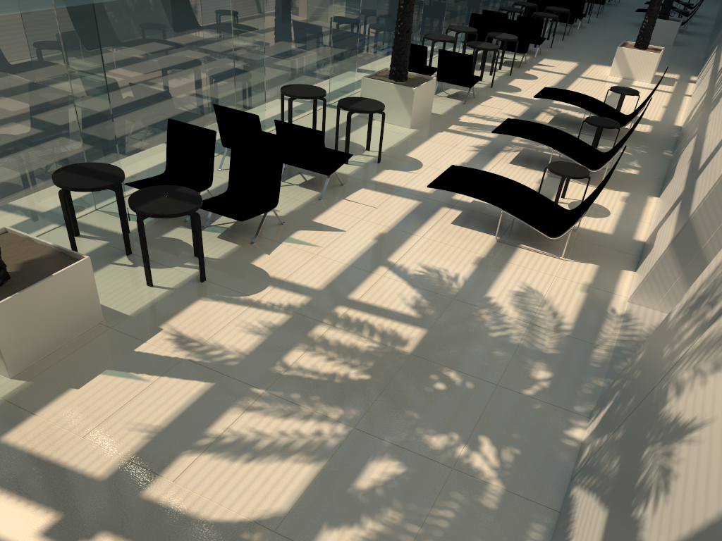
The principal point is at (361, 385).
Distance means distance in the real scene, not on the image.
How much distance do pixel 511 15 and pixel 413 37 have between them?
26.1 feet

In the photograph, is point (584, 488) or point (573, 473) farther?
point (573, 473)

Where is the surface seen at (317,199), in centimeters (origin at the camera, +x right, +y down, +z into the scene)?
(-57, -242, 803)

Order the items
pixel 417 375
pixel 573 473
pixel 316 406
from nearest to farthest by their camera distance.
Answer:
pixel 573 473
pixel 316 406
pixel 417 375

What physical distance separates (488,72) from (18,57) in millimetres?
11430

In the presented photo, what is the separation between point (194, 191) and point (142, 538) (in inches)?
143

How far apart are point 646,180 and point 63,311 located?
28.5 ft

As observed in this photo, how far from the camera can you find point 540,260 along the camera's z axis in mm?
7212

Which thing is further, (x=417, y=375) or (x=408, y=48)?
(x=408, y=48)

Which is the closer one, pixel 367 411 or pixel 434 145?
pixel 367 411

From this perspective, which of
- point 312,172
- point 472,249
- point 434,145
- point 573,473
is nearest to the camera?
point 573,473

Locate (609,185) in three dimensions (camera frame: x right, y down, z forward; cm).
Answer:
(377, -302, 932)

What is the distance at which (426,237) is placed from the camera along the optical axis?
24.4 ft

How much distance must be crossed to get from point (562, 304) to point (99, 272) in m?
4.78

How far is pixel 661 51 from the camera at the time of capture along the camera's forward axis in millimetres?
14795

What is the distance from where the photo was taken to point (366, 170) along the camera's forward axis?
8956 millimetres

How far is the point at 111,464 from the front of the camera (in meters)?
4.29

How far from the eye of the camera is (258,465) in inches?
173

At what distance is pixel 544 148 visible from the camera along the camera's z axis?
10429 mm

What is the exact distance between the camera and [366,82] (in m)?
10.6

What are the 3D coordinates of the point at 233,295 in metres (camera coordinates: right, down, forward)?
(-1.27, -0.89, 6.09)

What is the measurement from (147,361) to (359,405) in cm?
184

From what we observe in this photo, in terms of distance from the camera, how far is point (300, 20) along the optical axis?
31.5ft
